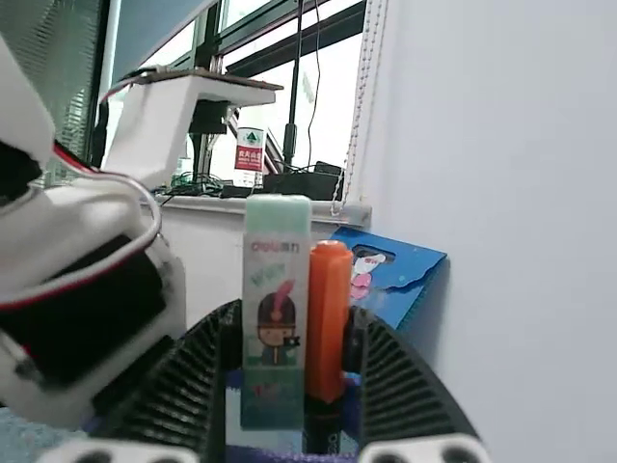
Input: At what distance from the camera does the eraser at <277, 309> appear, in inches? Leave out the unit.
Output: 4.9
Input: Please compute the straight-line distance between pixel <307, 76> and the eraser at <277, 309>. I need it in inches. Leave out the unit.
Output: 46.3
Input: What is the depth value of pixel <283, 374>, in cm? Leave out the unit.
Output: 12.4
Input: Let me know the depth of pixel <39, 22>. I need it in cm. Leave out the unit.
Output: 237.4
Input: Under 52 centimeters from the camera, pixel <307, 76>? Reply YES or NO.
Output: NO
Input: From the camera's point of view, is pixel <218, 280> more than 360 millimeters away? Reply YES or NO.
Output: YES
